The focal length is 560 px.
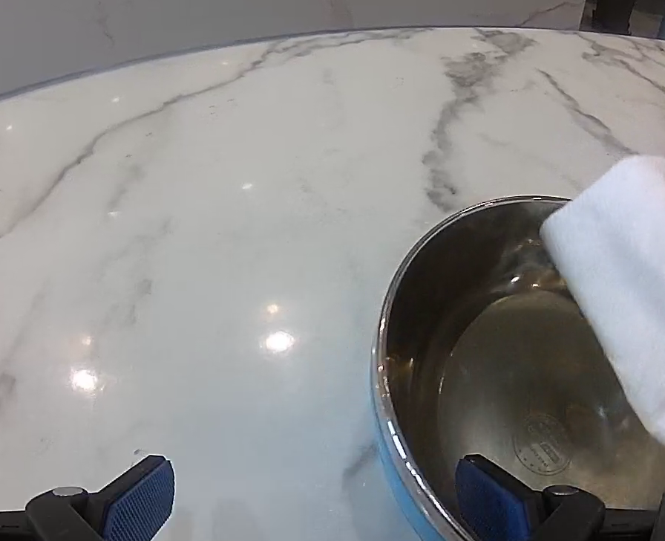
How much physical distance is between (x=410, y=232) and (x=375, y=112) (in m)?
0.11

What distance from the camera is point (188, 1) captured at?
1.17 m

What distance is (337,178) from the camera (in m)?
0.30

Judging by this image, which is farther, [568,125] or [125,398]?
[568,125]

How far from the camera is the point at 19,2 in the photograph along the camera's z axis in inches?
40.50

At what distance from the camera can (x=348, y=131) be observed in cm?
32.6

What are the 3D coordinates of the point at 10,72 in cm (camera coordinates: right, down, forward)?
(-78.1, -51.0, 113.8)

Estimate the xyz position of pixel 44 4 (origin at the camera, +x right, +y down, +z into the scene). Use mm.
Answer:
(-653, -637, 1058)

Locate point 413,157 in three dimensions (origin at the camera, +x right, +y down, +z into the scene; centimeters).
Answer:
(4.6, -6.4, 31.0)

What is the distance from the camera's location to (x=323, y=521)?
17.5 cm

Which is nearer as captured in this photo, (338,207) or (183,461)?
(183,461)

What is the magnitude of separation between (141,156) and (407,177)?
0.508ft

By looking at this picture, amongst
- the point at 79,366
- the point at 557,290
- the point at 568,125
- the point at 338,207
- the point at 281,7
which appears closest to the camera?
the point at 557,290

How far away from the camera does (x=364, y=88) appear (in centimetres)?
36.3

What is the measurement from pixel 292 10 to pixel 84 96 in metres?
1.03

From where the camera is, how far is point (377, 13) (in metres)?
1.31

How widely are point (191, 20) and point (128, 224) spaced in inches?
44.29

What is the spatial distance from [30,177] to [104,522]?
273 mm

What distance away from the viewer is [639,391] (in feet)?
0.46

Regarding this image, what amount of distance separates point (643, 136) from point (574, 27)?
4.513 ft

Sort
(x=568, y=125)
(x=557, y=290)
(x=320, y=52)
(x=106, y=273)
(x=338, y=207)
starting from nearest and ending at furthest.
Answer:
(x=557, y=290) → (x=106, y=273) → (x=338, y=207) → (x=568, y=125) → (x=320, y=52)

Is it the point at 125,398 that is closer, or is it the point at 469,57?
the point at 125,398

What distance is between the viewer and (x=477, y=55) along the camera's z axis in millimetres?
408
